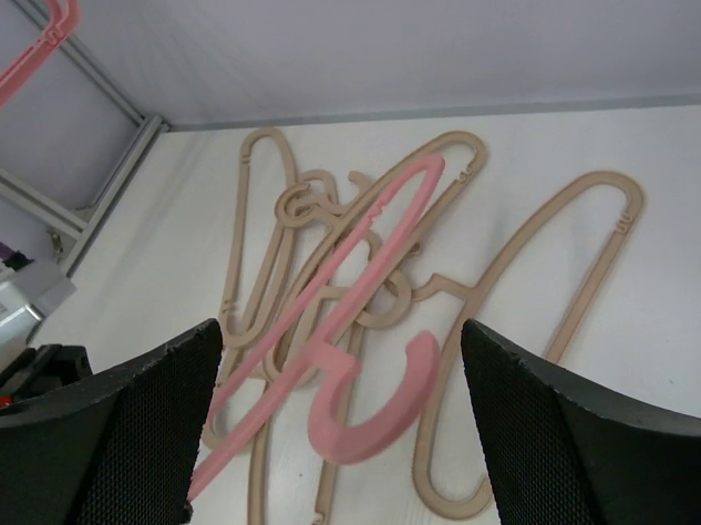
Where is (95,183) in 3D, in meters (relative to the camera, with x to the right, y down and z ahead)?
(-0.517, -0.161, 0.874)

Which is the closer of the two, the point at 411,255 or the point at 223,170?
the point at 411,255

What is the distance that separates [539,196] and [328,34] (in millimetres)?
372

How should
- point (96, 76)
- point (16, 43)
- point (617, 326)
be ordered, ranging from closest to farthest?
1. point (617, 326)
2. point (16, 43)
3. point (96, 76)

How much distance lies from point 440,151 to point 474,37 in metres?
0.15

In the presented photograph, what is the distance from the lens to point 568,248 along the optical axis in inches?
18.86

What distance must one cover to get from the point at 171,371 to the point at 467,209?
49.3 centimetres

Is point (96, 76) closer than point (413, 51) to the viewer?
No

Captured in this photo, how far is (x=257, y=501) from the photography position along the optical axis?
45.6cm

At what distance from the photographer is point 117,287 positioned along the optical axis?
72.0 cm

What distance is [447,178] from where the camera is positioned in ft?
1.93

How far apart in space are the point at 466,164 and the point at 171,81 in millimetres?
585

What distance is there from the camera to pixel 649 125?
0.52 meters

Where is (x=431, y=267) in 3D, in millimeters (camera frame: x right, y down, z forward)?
(98, 6, 527)

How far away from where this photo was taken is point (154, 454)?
0.316 feet

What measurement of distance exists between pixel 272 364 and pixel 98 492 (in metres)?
0.45

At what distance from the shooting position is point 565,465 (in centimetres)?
7.8

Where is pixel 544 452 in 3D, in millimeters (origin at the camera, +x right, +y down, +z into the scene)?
(39, 38, 87)

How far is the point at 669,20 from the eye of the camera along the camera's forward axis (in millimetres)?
476

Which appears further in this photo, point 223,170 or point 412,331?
point 223,170

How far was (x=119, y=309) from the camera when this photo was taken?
0.69 meters

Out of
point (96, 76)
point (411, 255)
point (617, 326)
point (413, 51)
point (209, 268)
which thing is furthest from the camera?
point (96, 76)

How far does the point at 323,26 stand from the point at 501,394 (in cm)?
62.5
